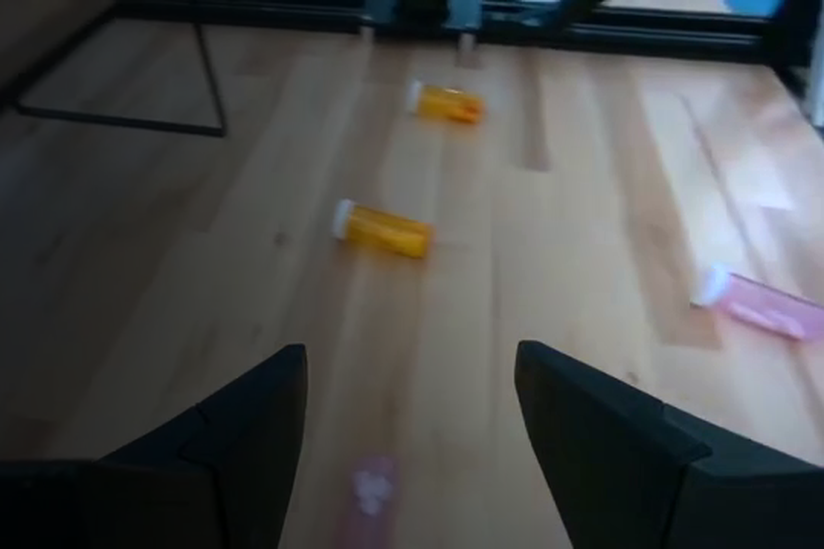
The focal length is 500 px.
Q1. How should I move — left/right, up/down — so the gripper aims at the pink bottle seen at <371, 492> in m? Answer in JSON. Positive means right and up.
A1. {"right_m": -0.007, "up_m": -0.114}

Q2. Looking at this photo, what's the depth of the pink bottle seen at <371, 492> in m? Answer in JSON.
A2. {"result_m": 0.227}

